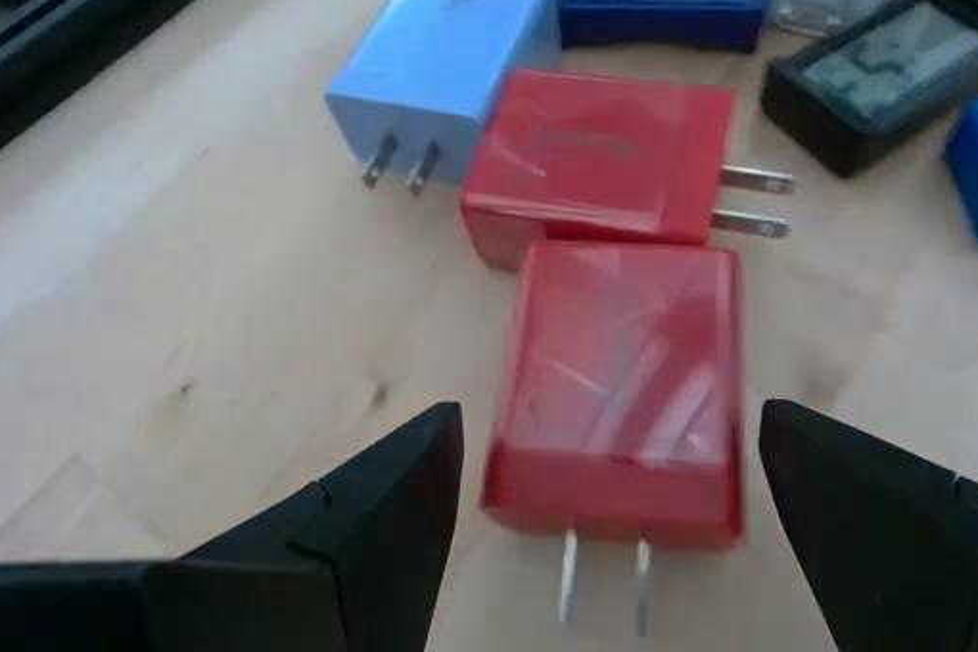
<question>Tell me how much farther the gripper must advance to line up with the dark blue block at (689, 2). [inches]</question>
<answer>Approximately 3.9 in.</answer>
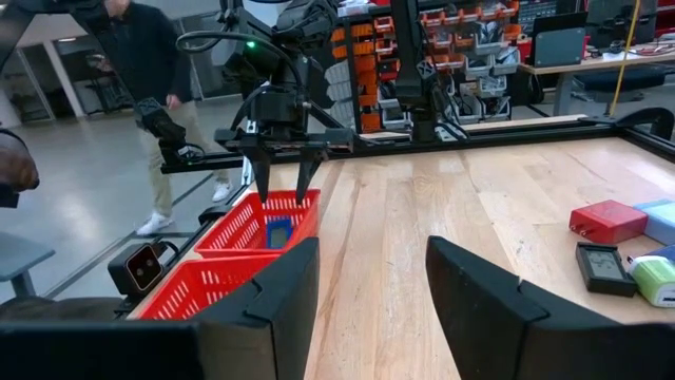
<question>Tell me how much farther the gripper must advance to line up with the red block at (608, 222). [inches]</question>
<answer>Approximately 9.2 in.</answer>
